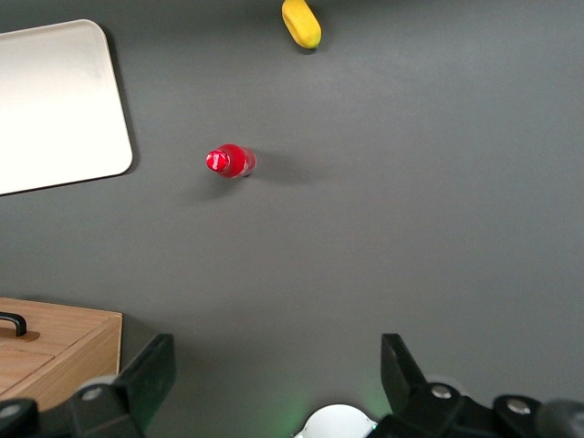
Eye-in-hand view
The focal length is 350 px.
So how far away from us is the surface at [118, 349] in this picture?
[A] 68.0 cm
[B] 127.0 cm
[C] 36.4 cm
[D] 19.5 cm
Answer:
A
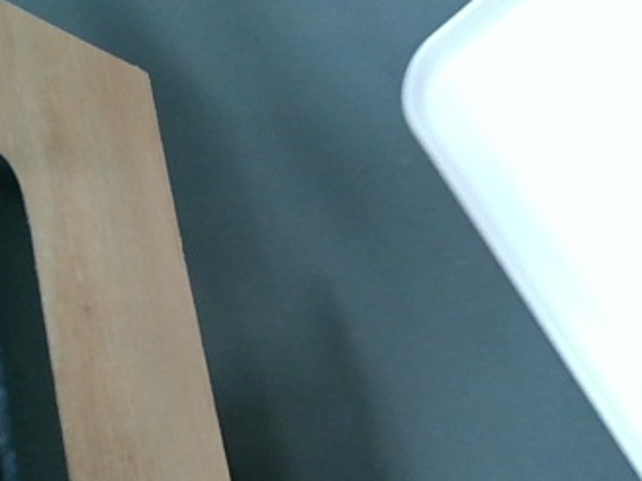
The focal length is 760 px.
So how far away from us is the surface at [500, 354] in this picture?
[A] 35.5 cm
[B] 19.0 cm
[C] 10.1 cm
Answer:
A
